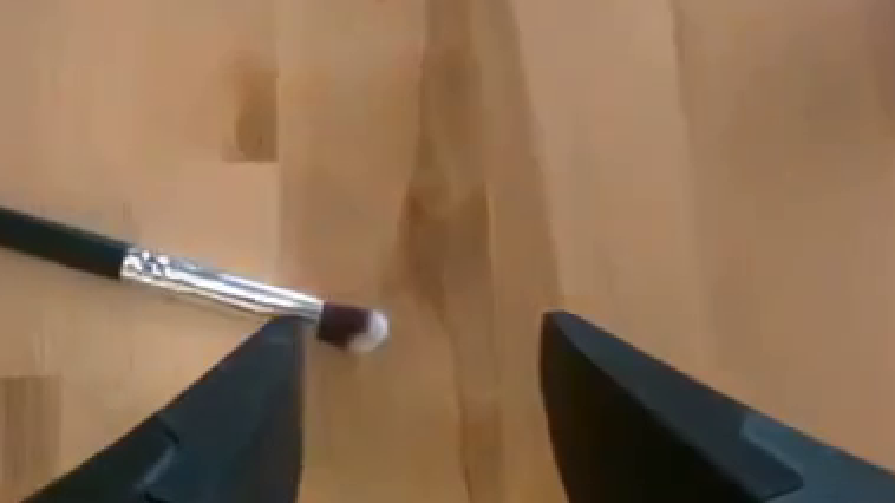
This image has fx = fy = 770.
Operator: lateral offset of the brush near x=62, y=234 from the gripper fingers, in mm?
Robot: About 73 millimetres left.
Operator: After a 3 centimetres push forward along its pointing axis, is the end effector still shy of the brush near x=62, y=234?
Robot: Yep
